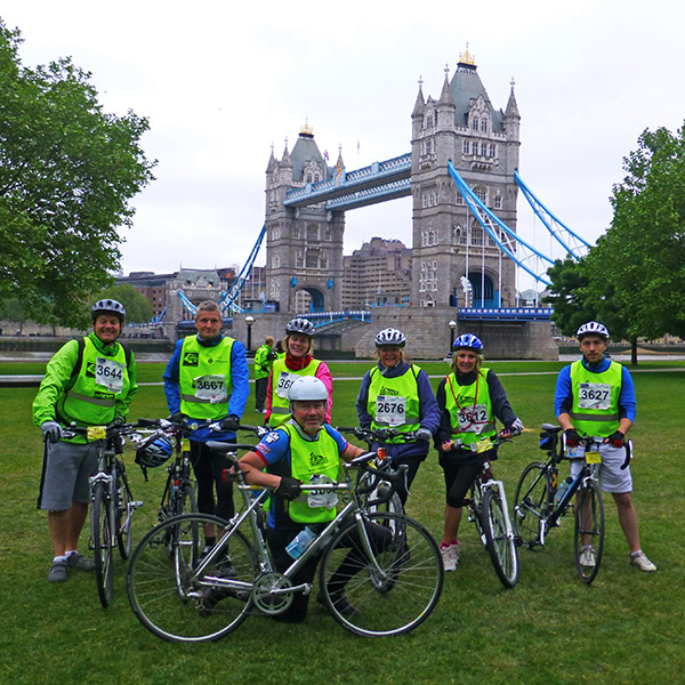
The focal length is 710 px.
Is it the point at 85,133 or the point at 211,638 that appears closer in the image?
the point at 211,638

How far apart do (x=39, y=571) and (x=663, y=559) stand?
5.58 meters

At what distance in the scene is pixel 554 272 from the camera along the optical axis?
47.8 meters

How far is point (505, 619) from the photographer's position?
205 inches

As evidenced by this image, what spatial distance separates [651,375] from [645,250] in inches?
241

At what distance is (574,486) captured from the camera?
20.5ft

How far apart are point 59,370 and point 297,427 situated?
7.02ft

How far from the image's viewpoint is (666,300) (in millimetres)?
29172

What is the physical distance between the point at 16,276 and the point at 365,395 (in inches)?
819

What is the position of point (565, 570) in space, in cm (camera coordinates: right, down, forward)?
(198, 202, 627)

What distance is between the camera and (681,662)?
14.9ft

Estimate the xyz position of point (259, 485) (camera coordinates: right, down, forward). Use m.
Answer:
(-0.55, 0.96, 4.74)

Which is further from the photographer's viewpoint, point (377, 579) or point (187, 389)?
point (187, 389)

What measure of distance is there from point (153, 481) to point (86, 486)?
3.82 m

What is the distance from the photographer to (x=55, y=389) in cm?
566

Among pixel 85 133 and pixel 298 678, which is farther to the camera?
pixel 85 133

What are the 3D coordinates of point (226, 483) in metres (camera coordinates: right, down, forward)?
(-0.97, 1.18, 5.89)

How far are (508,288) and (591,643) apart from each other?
70.8m

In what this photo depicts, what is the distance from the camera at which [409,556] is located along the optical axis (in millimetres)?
4926

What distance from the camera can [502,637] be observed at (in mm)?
4895

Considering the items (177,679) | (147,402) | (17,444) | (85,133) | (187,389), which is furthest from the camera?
(85,133)

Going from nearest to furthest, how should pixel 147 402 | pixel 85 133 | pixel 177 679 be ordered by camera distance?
pixel 177 679
pixel 147 402
pixel 85 133

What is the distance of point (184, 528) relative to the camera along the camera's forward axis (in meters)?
4.80
